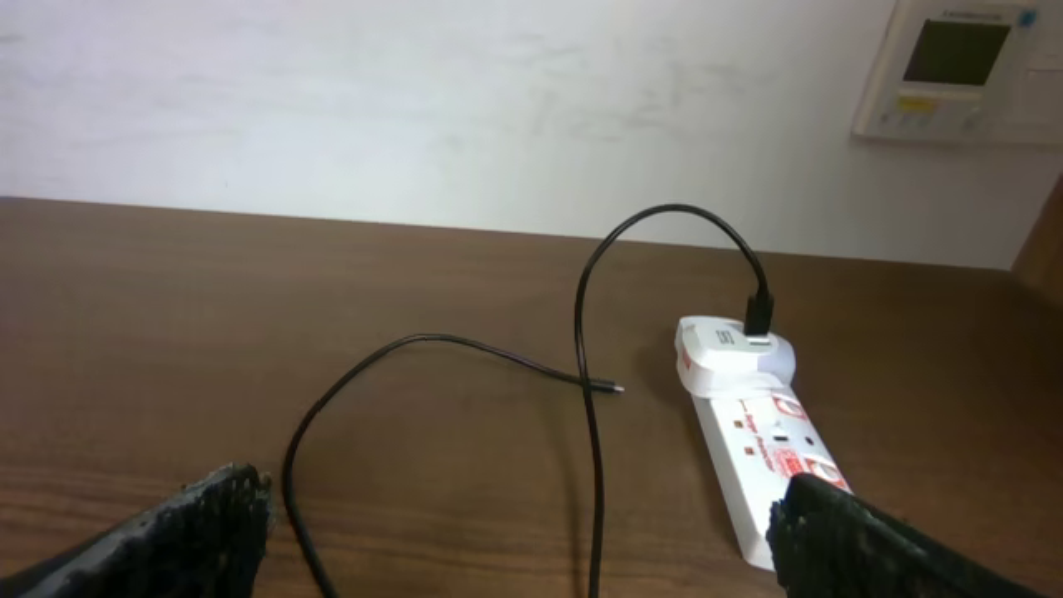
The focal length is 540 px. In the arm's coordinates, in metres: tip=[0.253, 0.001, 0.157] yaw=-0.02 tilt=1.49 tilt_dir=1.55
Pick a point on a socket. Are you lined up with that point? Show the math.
Socket: pixel (773, 449)
Where the gripper would land, going straight down: below the picture
Gap right in the picture ~ 0.148 m
Gap up in the picture ~ 0.164 m
Picture right, in the arm's axes = (cos(yaw), sin(yaw)) = (cos(-0.02), sin(-0.02)) = (1.000, -0.020)
Picture up, in the arm's axes = (-sin(yaw), cos(yaw)) = (0.020, 1.000)
Move = gap right * picture right + gap up * picture up = 0.148 * (1.000, -0.020) + 0.164 * (0.020, 1.000) = (0.151, 0.161) m
Target = tip + move = (0.253, 0.001) + (0.151, 0.161) = (0.404, 0.162) m
Distance to move = sqrt(0.151**2 + 0.161**2) = 0.221 m
Lined up (within 0.02 m)? 0.221 >= 0.02, so no
